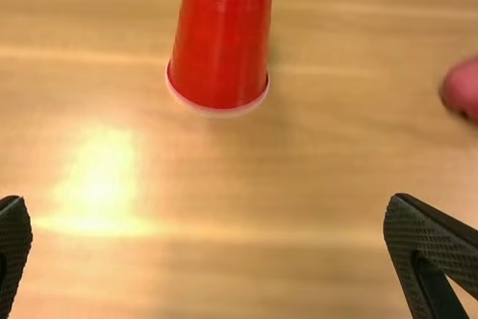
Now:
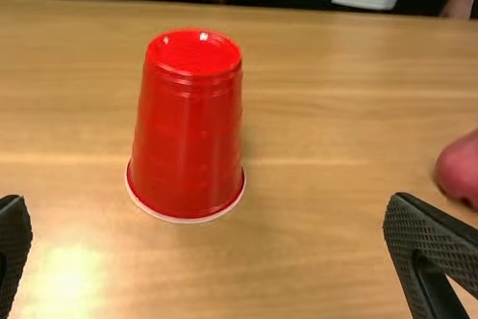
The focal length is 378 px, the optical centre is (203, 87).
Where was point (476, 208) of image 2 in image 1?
[471, 118]
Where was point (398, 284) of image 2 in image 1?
[388, 173]
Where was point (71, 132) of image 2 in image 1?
[116, 34]
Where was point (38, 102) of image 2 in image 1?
[85, 6]
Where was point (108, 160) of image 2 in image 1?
[150, 60]
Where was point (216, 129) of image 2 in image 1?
[247, 38]
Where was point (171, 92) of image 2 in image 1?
[209, 4]
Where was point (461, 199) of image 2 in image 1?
[459, 112]
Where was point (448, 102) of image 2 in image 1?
[472, 22]
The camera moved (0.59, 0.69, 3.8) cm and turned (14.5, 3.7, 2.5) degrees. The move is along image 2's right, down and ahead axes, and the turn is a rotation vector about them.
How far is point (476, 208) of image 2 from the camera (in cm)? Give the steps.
In image 1: (471, 118)
Lens distortion: small
Without the rotation = (471, 118) rotated by (-14.5, -3.7, -2.5) degrees = (451, 203)
Parallax in x = 451 - 476 = -25 px
Pixels from centre = 451 - 203 = 248 px
Depth = (focal length * move right - pixels from centre * move ahead) / parallax = (378 * 0.59 - 248 * 3.8) / (-25) = (223.02 - 942.4) / (-25) = -719.38 / (-25) = 28.8 cm
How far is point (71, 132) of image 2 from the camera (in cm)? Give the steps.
In image 1: (116, 34)
Lens distortion: small
Without the rotation = (116, 34) rotated by (-14.5, -3.7, -2.5) degrees = (90, 135)
Parallax in x = 90 - 71 = 19 px
Pixels from centre = 90 - 203 = -113 px
Depth = (focal length * move right - pixels from centre * move ahead) / parallax = (378 * 0.59 - (-113) * 3.8) / 19 = (223.02 - (-429.4)) / 19 = 652.42 / 19 = 34.3 cm
